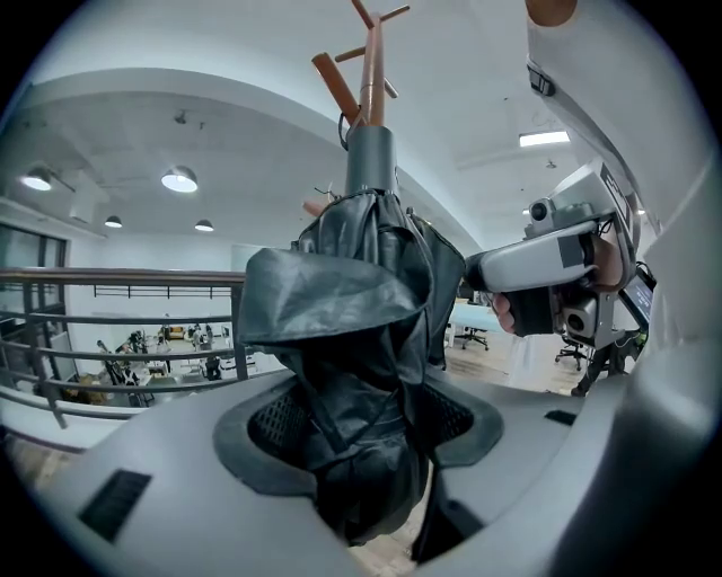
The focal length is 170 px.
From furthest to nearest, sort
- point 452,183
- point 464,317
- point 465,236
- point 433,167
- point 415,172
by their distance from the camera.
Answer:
point 465,236, point 452,183, point 433,167, point 415,172, point 464,317

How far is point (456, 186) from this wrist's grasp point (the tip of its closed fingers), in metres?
3.668

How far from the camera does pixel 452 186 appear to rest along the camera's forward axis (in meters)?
2.559

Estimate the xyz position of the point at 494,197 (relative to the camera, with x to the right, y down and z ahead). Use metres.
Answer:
(3.146, -2.100, 3.119)

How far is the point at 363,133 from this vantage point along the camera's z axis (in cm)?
10.1

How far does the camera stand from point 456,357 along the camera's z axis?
7.153 feet

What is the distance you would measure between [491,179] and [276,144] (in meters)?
4.110

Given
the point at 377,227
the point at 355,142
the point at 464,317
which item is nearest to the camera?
the point at 377,227

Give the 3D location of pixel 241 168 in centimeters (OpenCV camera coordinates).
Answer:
(-243.1, -244.2, 266.2)

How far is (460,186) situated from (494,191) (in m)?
0.988

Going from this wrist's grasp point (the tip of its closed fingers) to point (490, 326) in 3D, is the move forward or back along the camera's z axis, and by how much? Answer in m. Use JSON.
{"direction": "forward", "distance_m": 0.890}

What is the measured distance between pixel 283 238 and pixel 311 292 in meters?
6.400

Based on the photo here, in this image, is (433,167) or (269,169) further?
(269,169)

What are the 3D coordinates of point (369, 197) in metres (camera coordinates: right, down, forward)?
(0.005, -0.047, 0.083)

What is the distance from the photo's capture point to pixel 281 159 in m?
2.649

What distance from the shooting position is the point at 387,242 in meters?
0.081

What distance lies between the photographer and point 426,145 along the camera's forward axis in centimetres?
186.0

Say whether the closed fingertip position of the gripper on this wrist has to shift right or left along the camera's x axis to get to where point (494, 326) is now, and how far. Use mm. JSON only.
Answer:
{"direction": "right", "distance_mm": 905}

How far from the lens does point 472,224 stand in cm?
342.2

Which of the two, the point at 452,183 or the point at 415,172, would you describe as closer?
the point at 415,172

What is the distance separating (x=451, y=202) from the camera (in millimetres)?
2541

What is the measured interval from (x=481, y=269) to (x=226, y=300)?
6341 millimetres

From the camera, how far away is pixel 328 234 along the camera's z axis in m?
0.086

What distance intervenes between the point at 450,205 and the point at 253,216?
509.2cm

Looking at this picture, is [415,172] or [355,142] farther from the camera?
[415,172]

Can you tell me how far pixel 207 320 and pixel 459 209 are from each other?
3.811 m

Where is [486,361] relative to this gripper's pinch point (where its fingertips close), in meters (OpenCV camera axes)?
(1.720, 0.965, 1.804)
